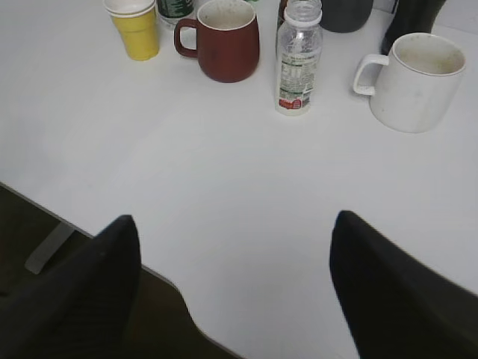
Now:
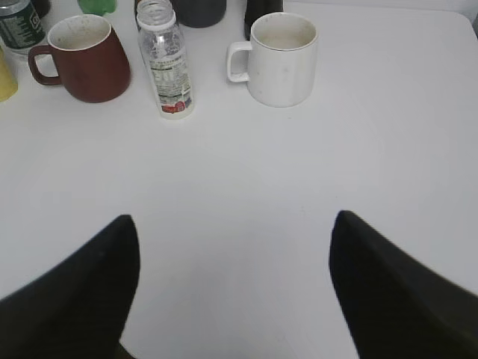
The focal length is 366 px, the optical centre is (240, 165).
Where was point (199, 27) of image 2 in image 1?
[336, 31]
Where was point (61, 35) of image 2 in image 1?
[209, 13]
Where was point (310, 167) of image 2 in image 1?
[415, 202]
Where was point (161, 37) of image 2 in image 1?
[301, 34]
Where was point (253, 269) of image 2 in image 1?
[325, 284]
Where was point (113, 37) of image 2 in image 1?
[254, 24]
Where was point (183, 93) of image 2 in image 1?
[304, 92]
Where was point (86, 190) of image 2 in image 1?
[191, 158]
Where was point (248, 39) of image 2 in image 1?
[385, 53]
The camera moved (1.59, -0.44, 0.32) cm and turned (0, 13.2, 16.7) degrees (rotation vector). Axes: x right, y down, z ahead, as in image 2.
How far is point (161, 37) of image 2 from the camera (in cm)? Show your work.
Match in image 1: (301, 34)
Lens distortion: small
Without the rotation = (301, 34) rotated by (0, -13.2, -16.7) degrees = (177, 34)
Disparity in x = 177 - 161 = 16 px
Pixels from centre = 177 - 240 = -63 px
Depth = (focal length * move right - pixels from centre * move ahead) / disparity = (366 * 1.59 - (-63) * 0.32) / 16 = (581.94 - (-20.16)) / 16 = 602.1 / 16 = 37.6 cm
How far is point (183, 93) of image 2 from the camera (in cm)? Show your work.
Match in image 1: (304, 92)
Lens distortion: small
Without the rotation = (304, 92) rotated by (0, -13.2, -16.7) degrees = (197, 89)
Disparity in x = 197 - 183 = 14 px
Pixels from centre = 197 - 240 = -43 px
Depth = (focal length * move right - pixels from centre * move ahead) / disparity = (366 * 1.59 - (-43) * 0.32) / 14 = (581.94 - (-13.76)) / 14 = 595.7 / 14 = 42.6 cm
